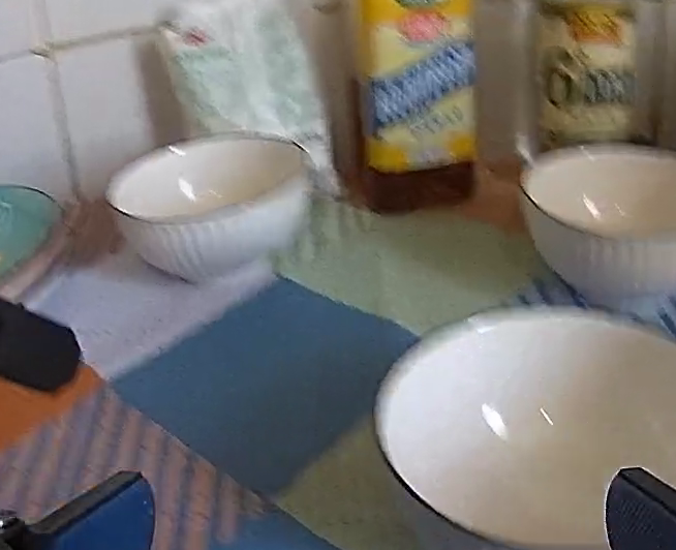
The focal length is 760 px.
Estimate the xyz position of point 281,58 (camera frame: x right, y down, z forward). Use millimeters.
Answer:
(-41, -156, 541)

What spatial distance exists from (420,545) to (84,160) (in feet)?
1.471

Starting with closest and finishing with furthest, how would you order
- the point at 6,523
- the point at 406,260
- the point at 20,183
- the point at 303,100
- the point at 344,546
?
1. the point at 6,523
2. the point at 344,546
3. the point at 406,260
4. the point at 303,100
5. the point at 20,183

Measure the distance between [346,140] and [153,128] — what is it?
6.21 inches

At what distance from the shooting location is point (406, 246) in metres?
0.504

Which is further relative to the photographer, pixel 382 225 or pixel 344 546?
pixel 382 225

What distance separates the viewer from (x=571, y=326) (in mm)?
326

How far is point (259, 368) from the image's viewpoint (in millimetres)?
408

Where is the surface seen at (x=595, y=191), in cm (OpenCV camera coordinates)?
(16.4, -5.4, 47.2)

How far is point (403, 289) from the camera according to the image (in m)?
0.462

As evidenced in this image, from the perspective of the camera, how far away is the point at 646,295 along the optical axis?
1.291ft

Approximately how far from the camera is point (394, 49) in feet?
1.671

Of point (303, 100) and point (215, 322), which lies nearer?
point (215, 322)

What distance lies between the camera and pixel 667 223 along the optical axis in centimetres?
45.3

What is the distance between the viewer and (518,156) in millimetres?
594

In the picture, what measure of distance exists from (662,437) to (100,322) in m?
0.326

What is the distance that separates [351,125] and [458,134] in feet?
0.276

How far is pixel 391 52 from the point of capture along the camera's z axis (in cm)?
51.0

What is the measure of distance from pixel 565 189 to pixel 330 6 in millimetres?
229

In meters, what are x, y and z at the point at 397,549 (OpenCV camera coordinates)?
(0.023, 0.111, 0.297)

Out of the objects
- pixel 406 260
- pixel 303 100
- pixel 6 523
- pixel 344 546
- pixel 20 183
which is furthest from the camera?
pixel 20 183

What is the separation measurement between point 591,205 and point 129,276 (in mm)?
306

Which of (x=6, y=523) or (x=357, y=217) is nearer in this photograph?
(x=6, y=523)
